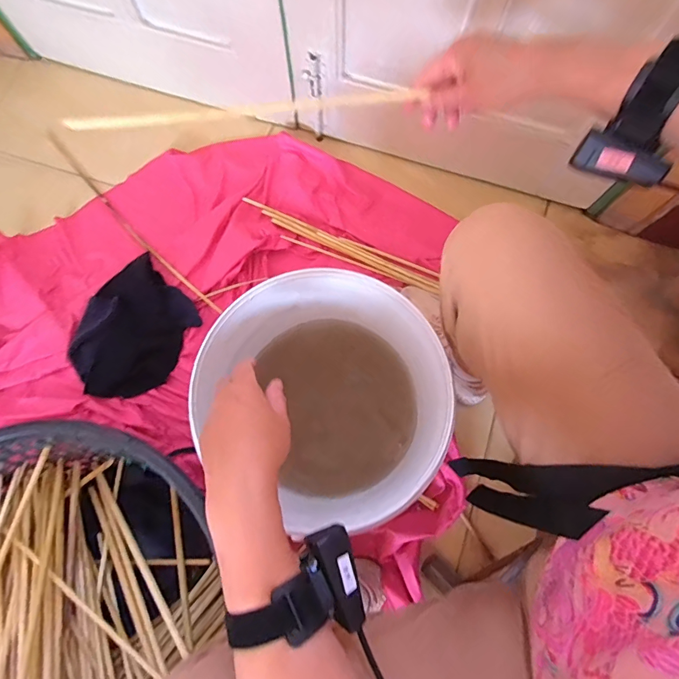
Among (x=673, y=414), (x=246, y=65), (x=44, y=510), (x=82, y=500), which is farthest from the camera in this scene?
(x=246, y=65)

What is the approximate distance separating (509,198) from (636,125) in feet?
1.715

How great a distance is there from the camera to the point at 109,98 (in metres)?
0.916

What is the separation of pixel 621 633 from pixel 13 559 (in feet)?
2.240

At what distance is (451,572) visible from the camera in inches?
27.61

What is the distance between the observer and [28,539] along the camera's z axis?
0.573 meters

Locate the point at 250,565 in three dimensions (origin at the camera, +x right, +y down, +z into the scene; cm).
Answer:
(-5.8, 14.8, 27.7)

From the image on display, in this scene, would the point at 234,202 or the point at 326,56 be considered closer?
the point at 326,56

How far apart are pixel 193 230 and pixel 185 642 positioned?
2.195ft

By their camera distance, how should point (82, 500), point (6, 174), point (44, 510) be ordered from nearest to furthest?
point (44, 510) → point (82, 500) → point (6, 174)

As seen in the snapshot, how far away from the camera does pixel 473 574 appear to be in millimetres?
701

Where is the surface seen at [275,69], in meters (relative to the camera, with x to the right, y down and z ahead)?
(-0.114, -0.479, 0.751)

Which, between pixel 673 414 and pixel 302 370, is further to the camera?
pixel 302 370

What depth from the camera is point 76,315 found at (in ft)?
2.599

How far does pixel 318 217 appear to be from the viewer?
83.7 cm

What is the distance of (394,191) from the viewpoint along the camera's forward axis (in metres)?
0.856

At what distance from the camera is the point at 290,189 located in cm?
84.7

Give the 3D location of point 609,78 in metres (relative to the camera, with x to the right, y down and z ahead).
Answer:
(0.210, -0.202, 0.328)

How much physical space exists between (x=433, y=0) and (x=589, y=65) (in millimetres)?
346

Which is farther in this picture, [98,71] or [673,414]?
[98,71]

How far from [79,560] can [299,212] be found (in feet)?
2.223

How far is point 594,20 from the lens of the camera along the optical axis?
0.525 meters

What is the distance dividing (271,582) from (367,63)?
0.750m
